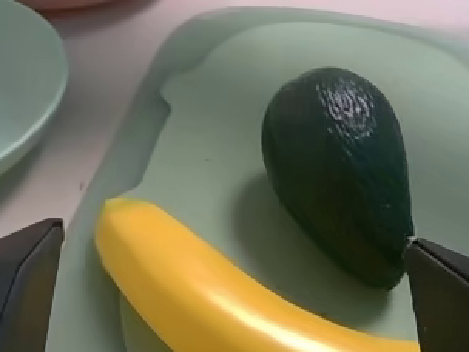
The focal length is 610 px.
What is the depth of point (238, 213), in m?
0.27
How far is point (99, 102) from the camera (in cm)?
32.8
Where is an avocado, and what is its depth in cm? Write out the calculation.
Location: (332, 138)
Edge pixels: (318, 70), (356, 277)
Size in pixels = sqrt((356 - 318)^2 + (277 - 70)^2) = 210 px
Actual size ≈ 8.5 cm
Depth = focal length * actual size / size in pixels = 610 * 8.5 / 210 = 24.7 cm
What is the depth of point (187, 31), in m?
0.38
